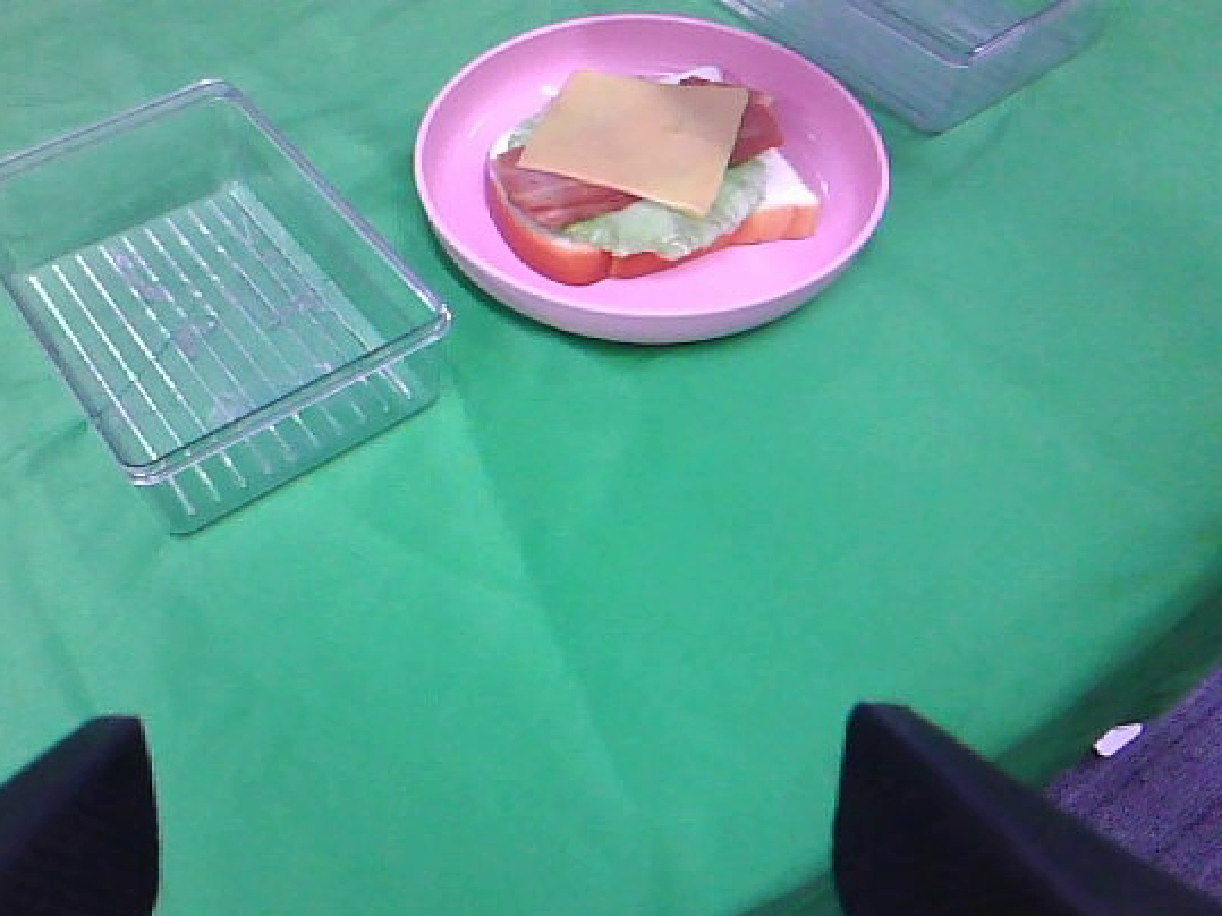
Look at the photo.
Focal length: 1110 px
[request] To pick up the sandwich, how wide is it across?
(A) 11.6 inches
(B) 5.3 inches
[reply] B
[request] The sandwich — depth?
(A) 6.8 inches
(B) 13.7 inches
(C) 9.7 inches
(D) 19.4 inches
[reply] D
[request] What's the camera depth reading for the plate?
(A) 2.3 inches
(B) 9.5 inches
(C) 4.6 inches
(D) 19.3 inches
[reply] D
